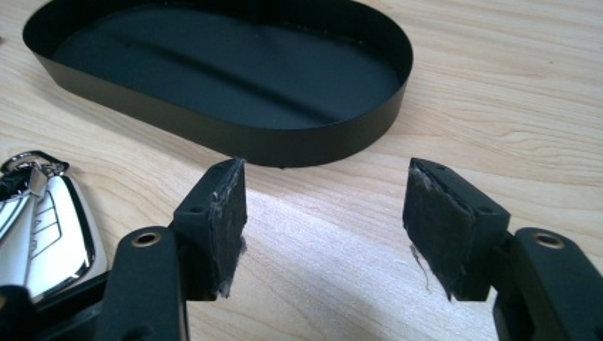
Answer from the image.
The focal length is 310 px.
Q: Range to the silver key fob at (43,219)?
A: 13.8 cm, roughly.
Q: How far back from the lens is pixel (66,71)?
A: Close to 20.2 cm.
Q: Estimate how far from the lens pixel (425,142) is.
A: It's roughly 18.4 cm from the lens.
Q: which is deeper pixel (167,39) or pixel (303,176)
A: Pixel (167,39) sits farther back.
Q: Is pixel (195,24) further away from the camera than pixel (495,168)? (Y/N)
A: Y
Q: Tell me how far into the scene pixel (228,141) sits, measured from the camera.
A: I'd say 17.0 cm.
Q: Distance of the silver key fob at (43,219) relative to pixel (66,71)?
A: About 11.5 cm, straight-line.
